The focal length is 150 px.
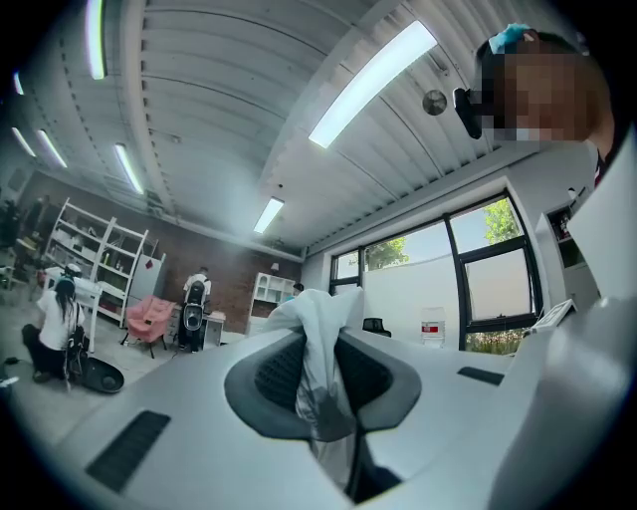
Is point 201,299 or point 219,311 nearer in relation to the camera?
point 201,299

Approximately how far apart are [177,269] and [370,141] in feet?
17.007

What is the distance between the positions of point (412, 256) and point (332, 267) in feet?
7.598

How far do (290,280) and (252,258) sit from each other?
1395 millimetres

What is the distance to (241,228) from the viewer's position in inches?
162.88

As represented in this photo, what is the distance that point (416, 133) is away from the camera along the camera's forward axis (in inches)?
51.23

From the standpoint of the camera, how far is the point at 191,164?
200.5cm

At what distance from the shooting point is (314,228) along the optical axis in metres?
3.773

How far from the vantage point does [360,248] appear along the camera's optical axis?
3560 mm

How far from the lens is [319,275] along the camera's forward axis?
425.5cm

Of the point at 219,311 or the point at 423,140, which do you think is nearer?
the point at 423,140

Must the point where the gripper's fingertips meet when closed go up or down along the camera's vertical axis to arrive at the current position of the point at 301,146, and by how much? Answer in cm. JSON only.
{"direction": "up", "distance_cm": 146.1}

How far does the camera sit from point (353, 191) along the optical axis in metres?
2.416

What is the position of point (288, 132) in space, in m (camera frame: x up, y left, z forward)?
(1.296, 0.329, 1.351)

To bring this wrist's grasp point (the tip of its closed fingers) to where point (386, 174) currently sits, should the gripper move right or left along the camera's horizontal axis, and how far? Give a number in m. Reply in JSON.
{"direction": "right", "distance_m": 0.994}

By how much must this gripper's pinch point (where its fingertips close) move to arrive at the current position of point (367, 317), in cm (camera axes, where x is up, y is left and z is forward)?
(-125.4, -99.7, 279.2)

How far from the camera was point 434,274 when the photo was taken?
202.0 centimetres

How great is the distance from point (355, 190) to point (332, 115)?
1.489m

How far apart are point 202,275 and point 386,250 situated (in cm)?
414.0

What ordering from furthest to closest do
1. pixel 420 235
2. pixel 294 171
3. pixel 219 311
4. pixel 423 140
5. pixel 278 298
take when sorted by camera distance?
pixel 278 298
pixel 219 311
pixel 420 235
pixel 294 171
pixel 423 140

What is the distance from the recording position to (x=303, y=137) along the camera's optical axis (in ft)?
5.294

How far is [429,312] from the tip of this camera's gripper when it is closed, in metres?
1.861

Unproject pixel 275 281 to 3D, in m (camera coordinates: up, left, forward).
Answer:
(-0.863, 1.368, 4.591)

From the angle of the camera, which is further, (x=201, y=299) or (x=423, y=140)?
(x=201, y=299)

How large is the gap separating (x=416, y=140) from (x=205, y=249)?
5.220 meters

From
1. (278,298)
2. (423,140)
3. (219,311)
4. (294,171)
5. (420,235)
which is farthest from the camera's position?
(278,298)

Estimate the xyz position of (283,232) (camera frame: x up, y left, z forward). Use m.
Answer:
(0.597, 0.999, 4.138)
